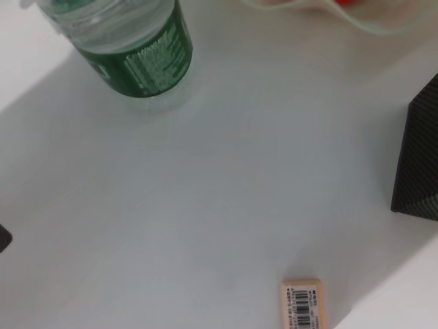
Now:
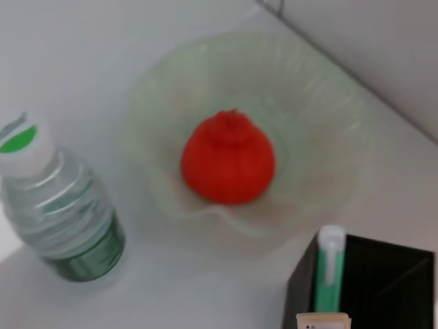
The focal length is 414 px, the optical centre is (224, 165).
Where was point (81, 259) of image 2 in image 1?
[138, 58]
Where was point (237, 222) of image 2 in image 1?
[338, 30]
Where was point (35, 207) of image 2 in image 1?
out of view
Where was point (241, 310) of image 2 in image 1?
[341, 140]
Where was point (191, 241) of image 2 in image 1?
[275, 56]
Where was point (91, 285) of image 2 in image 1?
[153, 107]
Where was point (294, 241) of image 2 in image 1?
[417, 56]
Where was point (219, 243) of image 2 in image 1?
[312, 59]
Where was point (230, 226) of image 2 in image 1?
[328, 36]
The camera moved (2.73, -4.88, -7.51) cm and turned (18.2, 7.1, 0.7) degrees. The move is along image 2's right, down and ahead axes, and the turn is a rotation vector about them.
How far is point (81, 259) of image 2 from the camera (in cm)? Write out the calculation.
Match in image 1: (138, 58)
Lens distortion: small
With the camera's turn undone = (138, 58) rotated by (-18.2, -7.1, -0.7) degrees = (85, 192)
Parallax in y = 192 − 259 = -67 px
Pixels from centre = 192 − 165 = 27 px
Depth = (focal length × move down − pixels from centre × move ahead) ÷ parallax = (414 × (-4.88) − 27 × (-7.51)) ÷ (-67) = (-2020.32 − (-202.77)) ÷ (-67) = -1817.55 ÷ (-67) = 27.1 cm
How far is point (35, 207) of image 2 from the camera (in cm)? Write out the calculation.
Match in image 1: out of view, so can't triangulate
Estimated depth ≈ 23.5 cm
